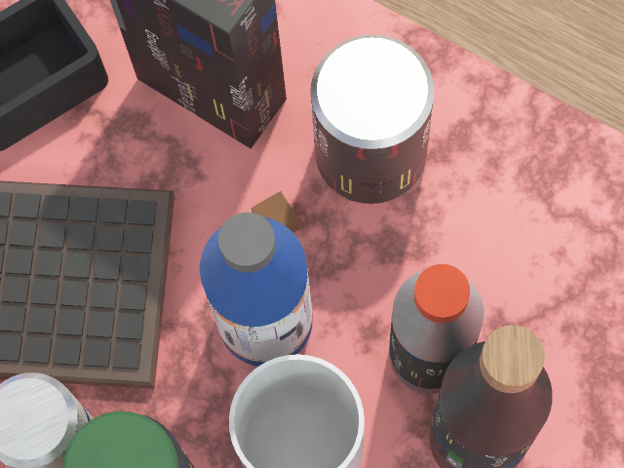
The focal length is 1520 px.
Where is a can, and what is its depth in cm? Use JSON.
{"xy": [371, 117], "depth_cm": 89.8}
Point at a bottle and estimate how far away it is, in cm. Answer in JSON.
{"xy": [257, 288], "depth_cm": 83.2}
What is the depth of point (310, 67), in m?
1.03
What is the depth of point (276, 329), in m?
0.88
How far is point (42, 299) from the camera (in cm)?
96.7
